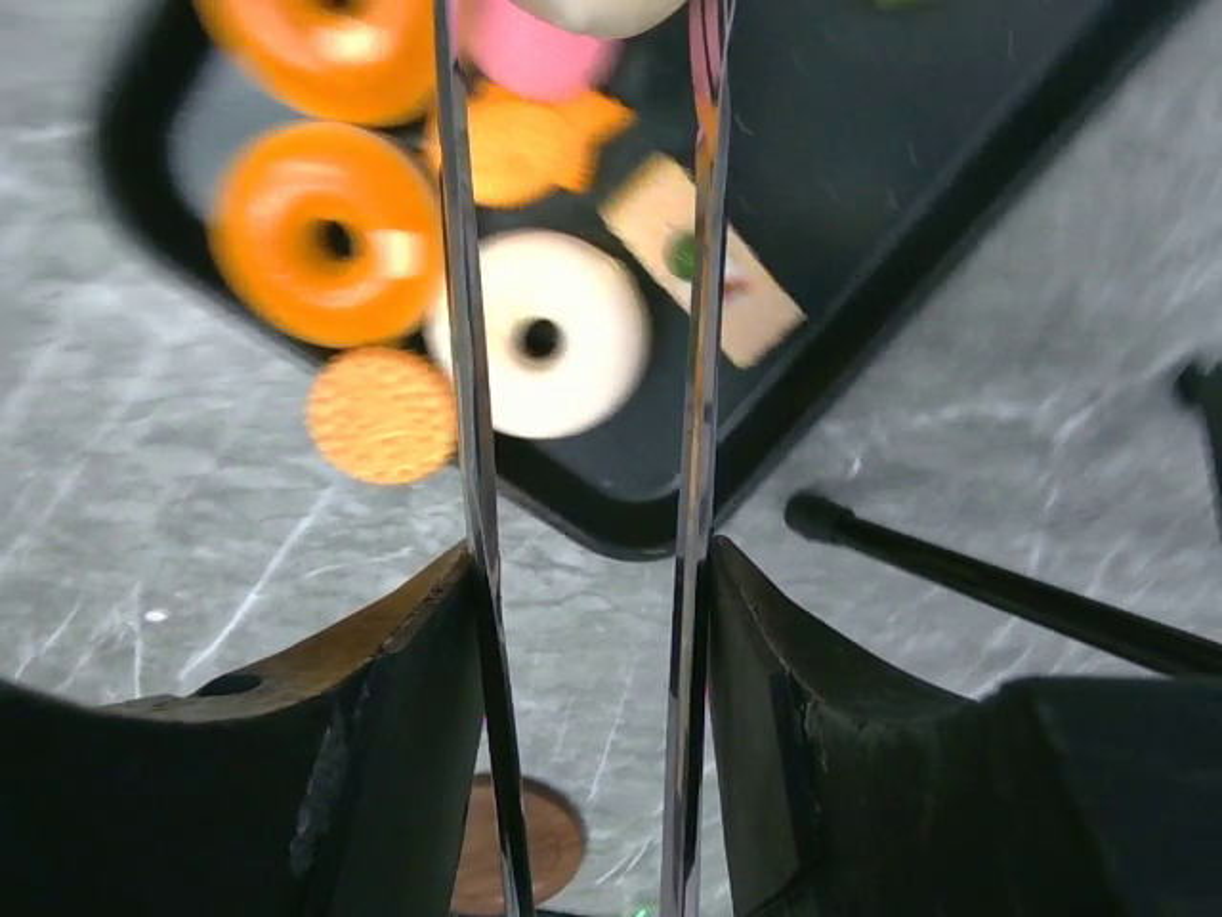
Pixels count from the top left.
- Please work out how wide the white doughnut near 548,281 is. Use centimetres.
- 5.3 centimetres
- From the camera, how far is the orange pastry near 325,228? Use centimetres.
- 22.9 centimetres
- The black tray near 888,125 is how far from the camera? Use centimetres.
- 25.4 centimetres
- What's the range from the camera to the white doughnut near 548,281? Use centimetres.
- 23.7 centimetres
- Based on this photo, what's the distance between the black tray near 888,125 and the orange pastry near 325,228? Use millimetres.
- 188 millimetres
